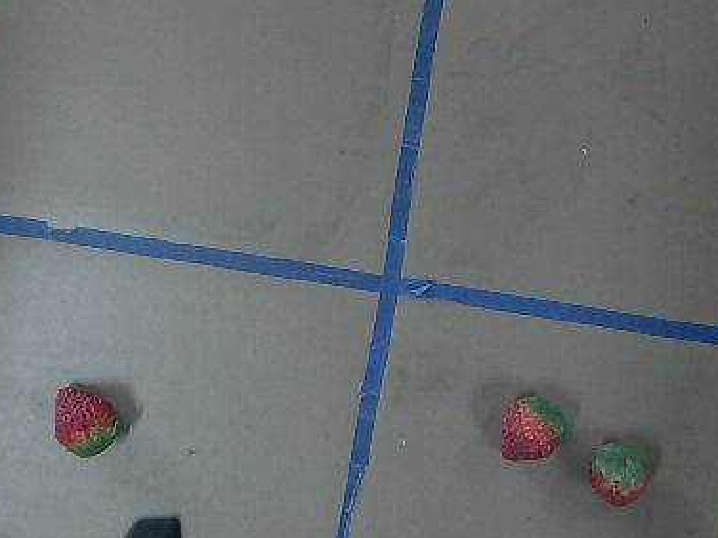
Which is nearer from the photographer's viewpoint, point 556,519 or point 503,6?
point 503,6

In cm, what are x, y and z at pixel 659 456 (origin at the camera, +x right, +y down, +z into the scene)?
(16.7, 10.5, 49.7)

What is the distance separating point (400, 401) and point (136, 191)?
184mm

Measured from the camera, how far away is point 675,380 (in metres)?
0.492

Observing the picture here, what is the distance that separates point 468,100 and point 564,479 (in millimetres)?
217

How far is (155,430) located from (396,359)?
5.44 inches

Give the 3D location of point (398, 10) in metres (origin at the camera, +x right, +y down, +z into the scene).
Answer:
(0.021, -0.139, 0.470)

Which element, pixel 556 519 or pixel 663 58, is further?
pixel 556 519

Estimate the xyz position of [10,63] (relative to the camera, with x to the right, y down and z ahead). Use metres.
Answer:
(-0.188, -0.111, 0.476)

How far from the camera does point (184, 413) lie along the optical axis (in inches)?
19.57

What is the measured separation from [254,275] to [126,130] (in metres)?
0.105

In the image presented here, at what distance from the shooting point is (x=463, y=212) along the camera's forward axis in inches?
18.98

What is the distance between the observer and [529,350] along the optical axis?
0.491 m

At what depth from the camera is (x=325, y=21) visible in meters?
0.471

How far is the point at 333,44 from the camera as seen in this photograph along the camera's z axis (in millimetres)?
473

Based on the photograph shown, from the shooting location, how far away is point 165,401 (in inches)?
19.54

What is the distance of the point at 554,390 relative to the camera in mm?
493

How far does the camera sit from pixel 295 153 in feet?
1.574

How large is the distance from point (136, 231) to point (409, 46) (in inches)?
7.06

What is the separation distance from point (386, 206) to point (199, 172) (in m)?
0.103
